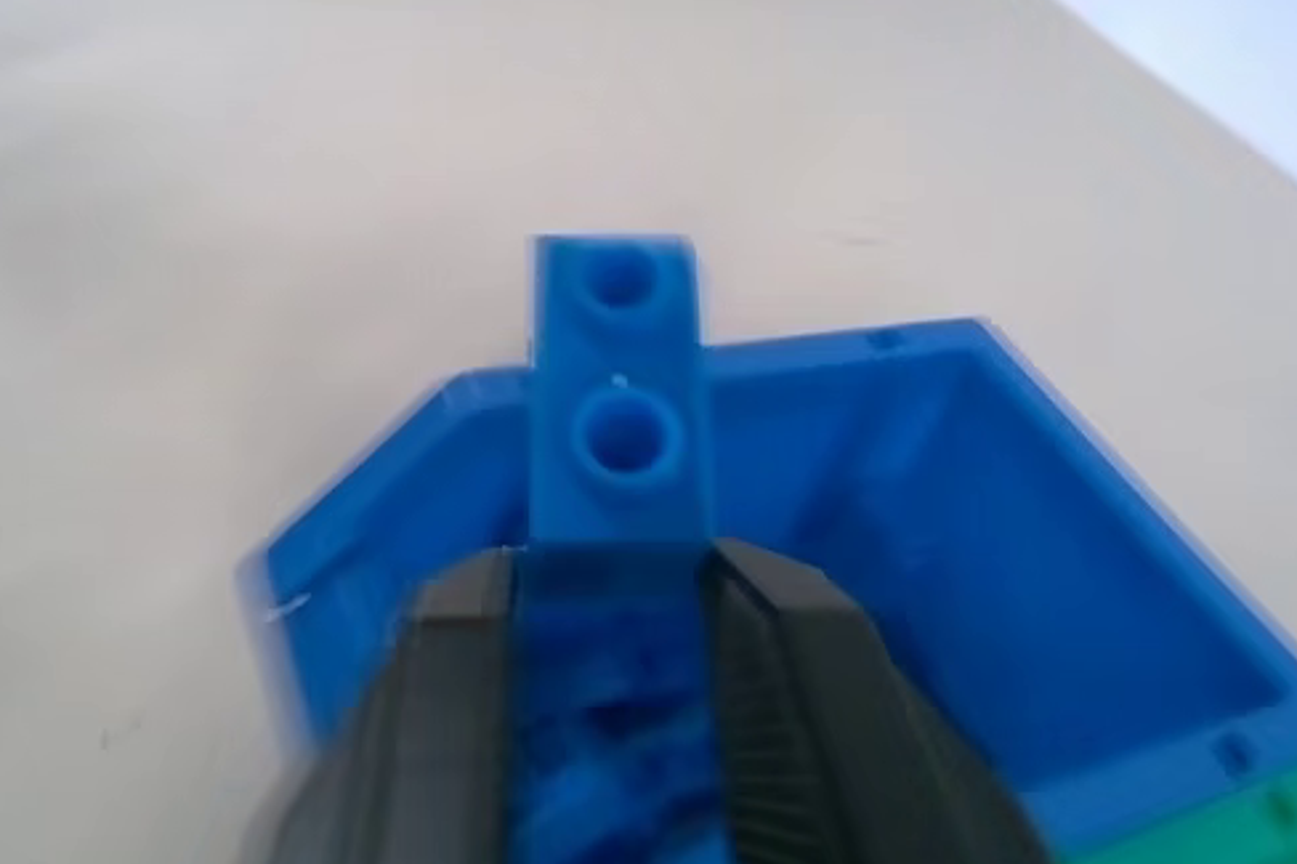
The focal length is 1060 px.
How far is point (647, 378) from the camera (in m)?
0.10
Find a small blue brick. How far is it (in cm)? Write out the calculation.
Location: (623, 466)
Endpoints: (532, 397), (705, 397)
Size in pixels = 705 - 532 = 173 px
Real size: about 1.6 cm
Depth = focal length * real size / size in pixels = 1060 * 1.6 / 173 = 9.8 cm
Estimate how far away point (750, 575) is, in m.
0.09
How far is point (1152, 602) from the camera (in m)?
0.20
